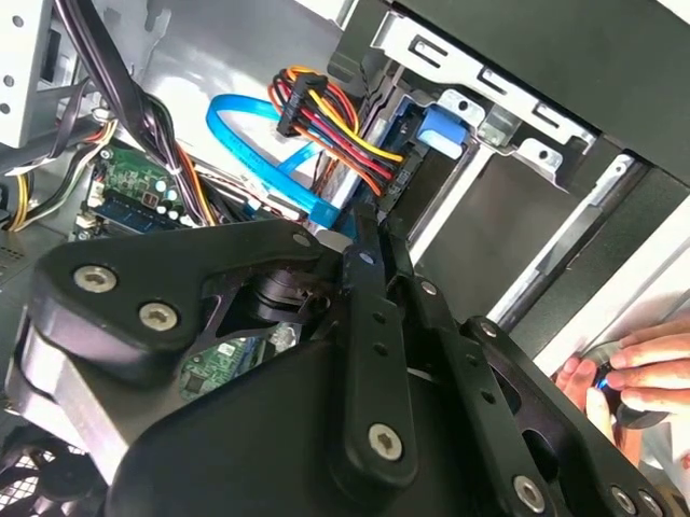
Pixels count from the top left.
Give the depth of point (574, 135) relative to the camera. roughly 14.4 cm
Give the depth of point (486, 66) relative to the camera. roughly 13.3 cm
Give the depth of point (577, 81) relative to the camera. roughly 13.2 cm
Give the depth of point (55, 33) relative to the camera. roughly 26.4 cm
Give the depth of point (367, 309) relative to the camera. roughly 9.1 cm
